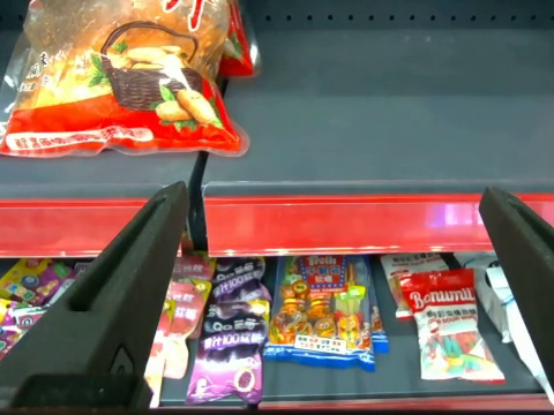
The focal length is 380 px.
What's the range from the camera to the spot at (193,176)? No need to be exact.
around 9 in
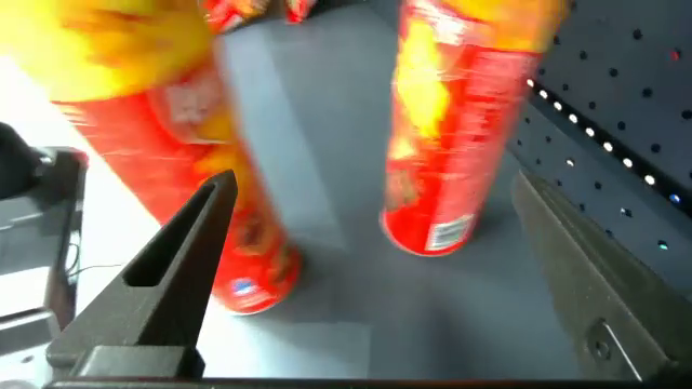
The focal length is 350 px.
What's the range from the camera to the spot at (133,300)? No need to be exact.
around 3 in
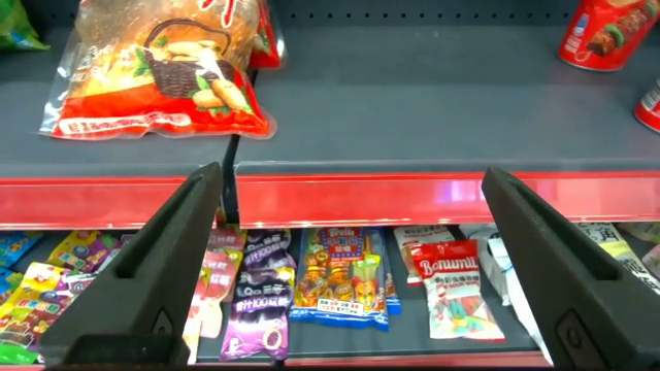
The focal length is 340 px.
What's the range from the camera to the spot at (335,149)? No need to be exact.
around 9 in
